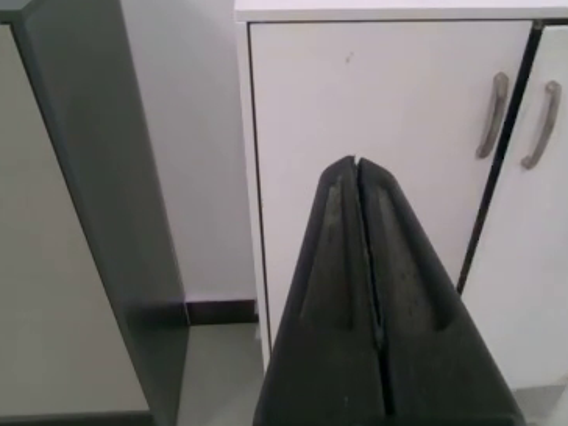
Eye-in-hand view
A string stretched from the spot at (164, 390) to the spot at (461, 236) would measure 49 centimeters.
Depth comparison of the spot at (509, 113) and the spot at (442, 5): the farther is the spot at (509, 113).
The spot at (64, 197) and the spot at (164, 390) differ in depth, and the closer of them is the spot at (64, 197).
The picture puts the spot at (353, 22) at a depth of 37 centimeters.
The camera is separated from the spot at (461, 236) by 51 centimeters.
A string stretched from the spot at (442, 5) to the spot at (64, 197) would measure 36 centimeters.
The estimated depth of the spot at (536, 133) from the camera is 44 centimeters.
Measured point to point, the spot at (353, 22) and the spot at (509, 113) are 17 centimeters apart.
